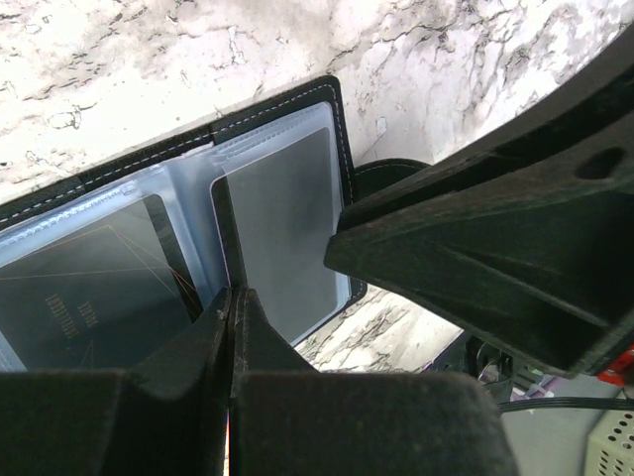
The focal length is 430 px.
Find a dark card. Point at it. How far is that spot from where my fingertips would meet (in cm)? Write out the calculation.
Where the fingertips would meet: pixel (234, 297), depth ≈ 14.9 cm
Dark card: pixel (89, 302), depth ≈ 12.3 cm
Ahead = object depth − fingertip depth = 12.3 − 14.9 = -2.6 cm
Right of the fingertips ≈ -4.0 cm
Down from the fingertips ≈ -0.1 cm
Distance = √(ahead² + right² + down²) = √((-2.6)² + (-4.0)² + (-0.1)²) = 4.8 cm
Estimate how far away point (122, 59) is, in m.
0.12
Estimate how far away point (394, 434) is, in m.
0.03
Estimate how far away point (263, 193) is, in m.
0.15
